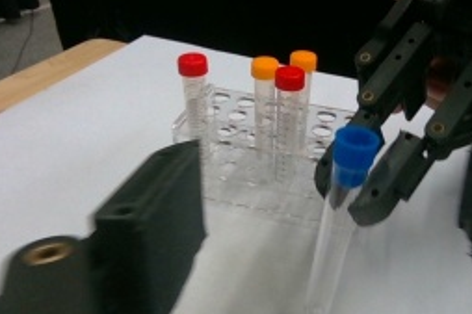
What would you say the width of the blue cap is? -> 0.6 in
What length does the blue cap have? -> 0.9 in
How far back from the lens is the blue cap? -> 6.1 in
